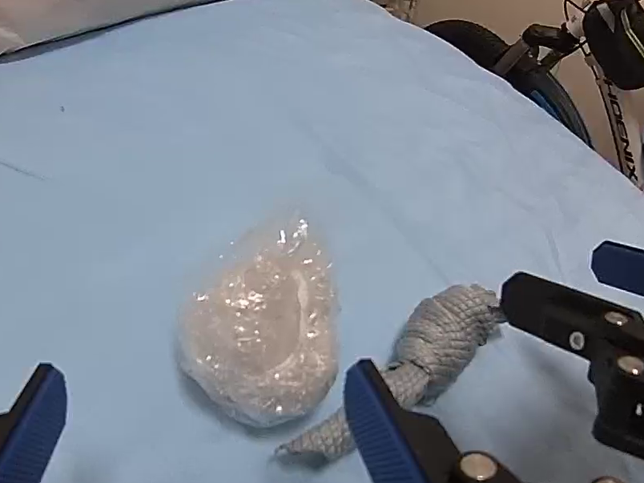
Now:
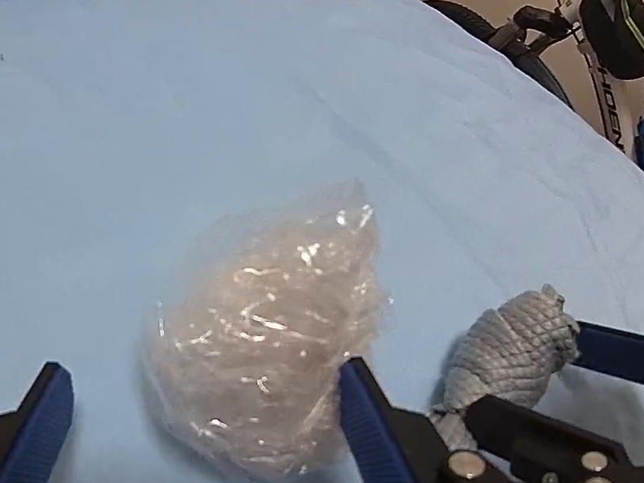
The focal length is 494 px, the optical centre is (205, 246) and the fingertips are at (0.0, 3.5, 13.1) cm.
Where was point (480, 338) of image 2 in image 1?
[420, 315]
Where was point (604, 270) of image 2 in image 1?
[560, 274]
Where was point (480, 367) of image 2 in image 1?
[423, 333]
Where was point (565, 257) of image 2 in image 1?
[523, 260]
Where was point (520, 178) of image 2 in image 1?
[490, 196]
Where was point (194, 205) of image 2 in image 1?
[211, 227]
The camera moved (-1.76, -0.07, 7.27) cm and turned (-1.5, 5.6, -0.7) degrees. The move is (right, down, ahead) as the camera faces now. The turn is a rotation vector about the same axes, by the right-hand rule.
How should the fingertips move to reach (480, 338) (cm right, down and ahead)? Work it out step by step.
In image 1: (420, 315)
Lens distortion: too large to triangulate
Estimated depth: about 14.5 cm
Right of the camera: about 9.2 cm
Down from the camera: about 3.1 cm
Offset = (right, down, depth) - fingertips = (9.2, 3.1, 14.5) - (0.0, 3.5, 13.1) = (9.2, -0.4, 1.4) cm
Would the fingertips close on that exact spot? no
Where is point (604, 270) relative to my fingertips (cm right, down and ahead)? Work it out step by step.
In image 1: (560, 274)
Lens distortion: too large to triangulate
Estimated depth: about 20.9 cm
Right of the camera: about 22.4 cm
Down from the camera: about 1.3 cm
Offset = (right, down, depth) - fingertips = (22.4, 1.3, 20.9) - (0.0, 3.5, 13.1) = (22.4, -2.2, 7.8) cm
Would the fingertips close on that exact spot? no
